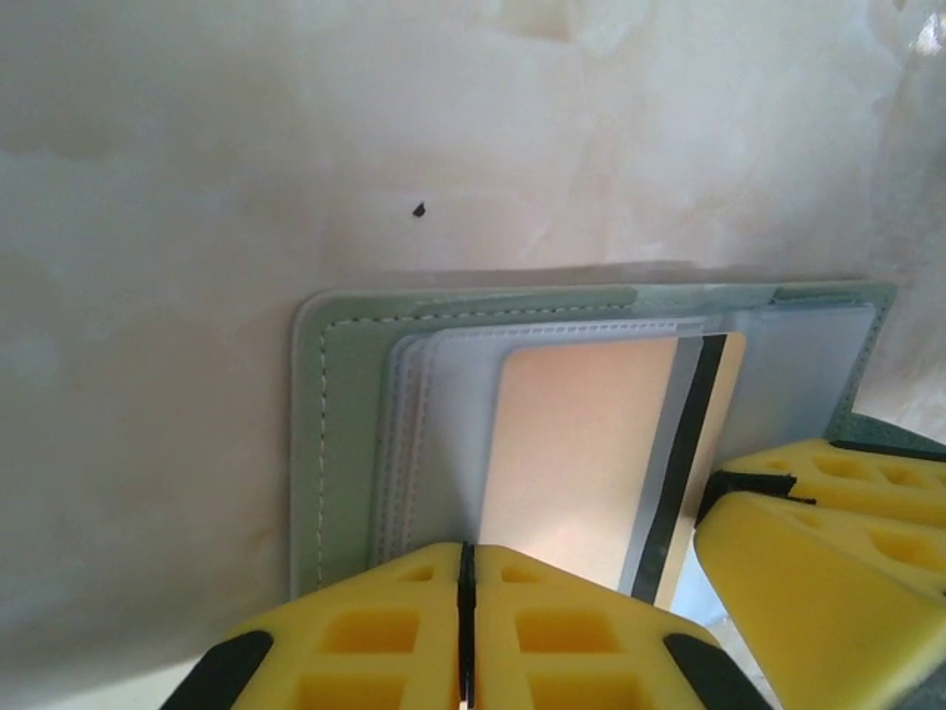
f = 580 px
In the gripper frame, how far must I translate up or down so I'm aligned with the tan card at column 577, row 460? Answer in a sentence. Relative to where the jaws point in the wrist view, the tan card at column 577, row 460 is 1.0 cm up.
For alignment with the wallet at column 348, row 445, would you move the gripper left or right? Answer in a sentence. With the gripper as reference, the wallet at column 348, row 445 sits to the left.
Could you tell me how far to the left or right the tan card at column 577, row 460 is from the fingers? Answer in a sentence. The left/right displacement of the tan card at column 577, row 460 relative to the tool tip is 1.9 cm to the right.
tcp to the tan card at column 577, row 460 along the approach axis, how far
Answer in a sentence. The forward distance from the fingertips along the approach axis to the tan card at column 577, row 460 is 1.7 cm.
